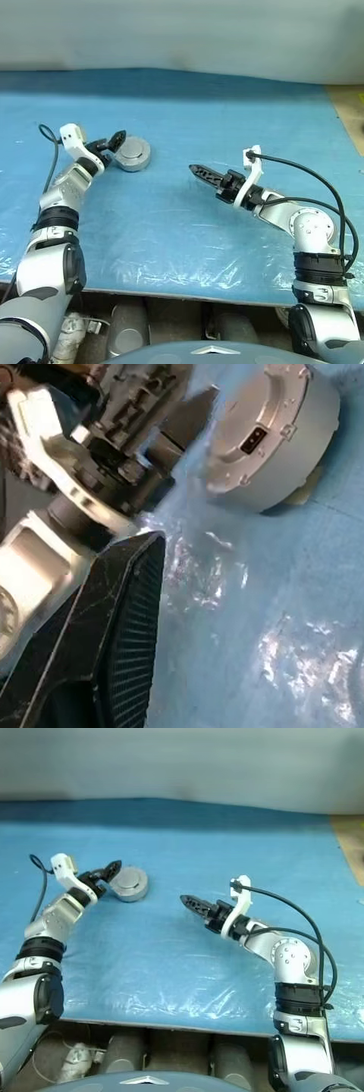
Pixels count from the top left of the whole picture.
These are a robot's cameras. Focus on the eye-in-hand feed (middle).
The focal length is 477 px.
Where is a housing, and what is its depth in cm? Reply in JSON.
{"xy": [274, 432], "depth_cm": 25.5}
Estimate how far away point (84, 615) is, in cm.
6.9
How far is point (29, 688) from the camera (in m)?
0.061
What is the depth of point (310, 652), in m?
0.227
